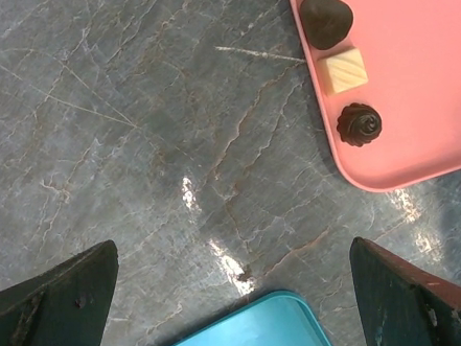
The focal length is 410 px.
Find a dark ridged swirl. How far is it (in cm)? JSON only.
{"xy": [359, 125], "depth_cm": 26.7}
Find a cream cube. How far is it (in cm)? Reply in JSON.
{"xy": [342, 70], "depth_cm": 26.0}
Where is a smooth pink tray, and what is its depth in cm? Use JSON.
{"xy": [458, 31], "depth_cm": 27.5}
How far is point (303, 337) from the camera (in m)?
0.311
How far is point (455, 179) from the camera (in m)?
0.296
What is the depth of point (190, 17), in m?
0.268
